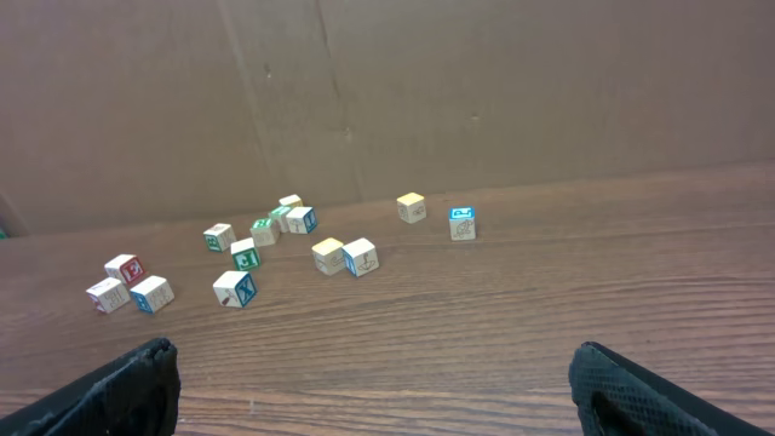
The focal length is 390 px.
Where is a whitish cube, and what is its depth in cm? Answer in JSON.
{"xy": [361, 262], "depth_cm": 45.3}
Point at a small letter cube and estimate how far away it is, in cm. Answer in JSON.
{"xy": [461, 213], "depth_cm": 48.3}
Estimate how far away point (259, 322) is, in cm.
41.2
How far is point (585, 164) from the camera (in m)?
0.578
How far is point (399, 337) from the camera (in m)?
0.357
